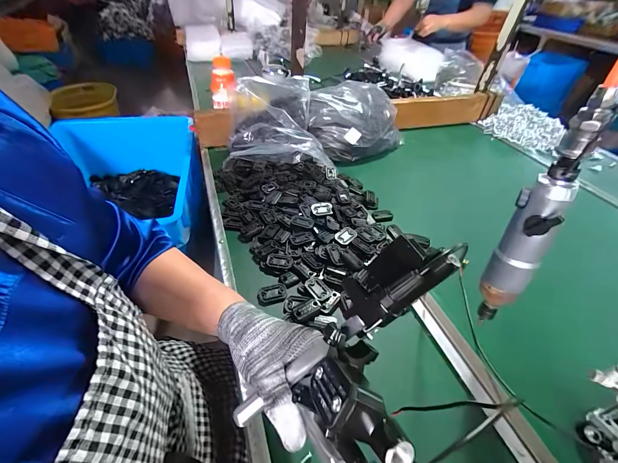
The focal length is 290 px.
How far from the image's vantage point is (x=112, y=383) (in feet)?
0.611

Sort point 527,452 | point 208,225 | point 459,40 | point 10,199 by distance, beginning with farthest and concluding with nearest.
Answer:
1. point 459,40
2. point 208,225
3. point 527,452
4. point 10,199

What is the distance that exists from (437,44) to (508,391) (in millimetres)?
1654

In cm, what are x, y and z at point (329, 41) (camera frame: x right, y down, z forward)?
(13.3, -122.8, 184.4)

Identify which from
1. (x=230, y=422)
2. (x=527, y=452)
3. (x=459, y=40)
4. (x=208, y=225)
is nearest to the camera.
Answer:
(x=527, y=452)

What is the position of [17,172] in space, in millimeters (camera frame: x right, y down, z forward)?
(-175, -36, 171)

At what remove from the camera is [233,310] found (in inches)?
10.88

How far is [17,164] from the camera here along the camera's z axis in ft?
0.560

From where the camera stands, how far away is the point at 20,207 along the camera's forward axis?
0.172 metres

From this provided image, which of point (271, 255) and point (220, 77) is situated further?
point (220, 77)

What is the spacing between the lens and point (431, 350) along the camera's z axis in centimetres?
39.9

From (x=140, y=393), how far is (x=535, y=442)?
40.4cm

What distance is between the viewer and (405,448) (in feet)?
0.467

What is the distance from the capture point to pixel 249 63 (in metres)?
1.409

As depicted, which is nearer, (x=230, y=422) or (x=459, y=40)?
(x=230, y=422)

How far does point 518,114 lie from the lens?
3.029 ft

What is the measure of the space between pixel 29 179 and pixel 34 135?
2.7cm

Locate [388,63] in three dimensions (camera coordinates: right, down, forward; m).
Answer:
(0.410, -0.867, 1.468)

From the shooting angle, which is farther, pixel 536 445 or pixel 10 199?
pixel 536 445

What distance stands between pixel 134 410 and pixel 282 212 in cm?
40.0

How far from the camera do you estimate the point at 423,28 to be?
127.3 cm

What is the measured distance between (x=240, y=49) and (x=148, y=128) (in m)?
0.847
